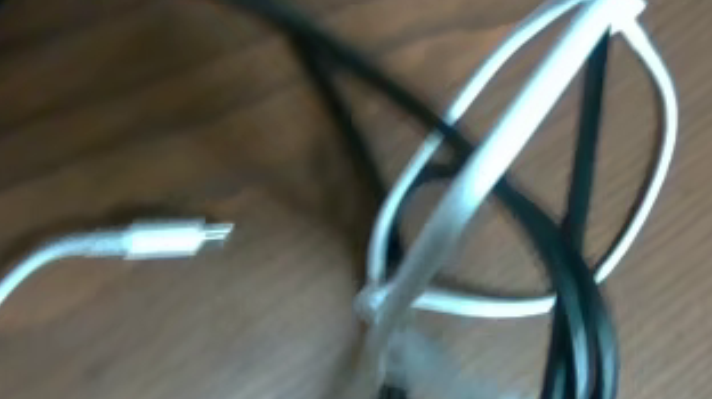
Give me the depth of pixel (642, 53). Give it in cm. Return JSON. Answer: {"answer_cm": 22.1}
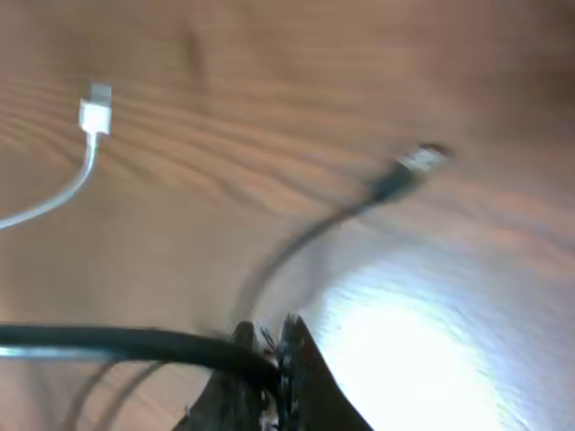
Give me the depth of pixel (301, 139). Give it in cm. Return JSON. Answer: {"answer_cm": 20.5}
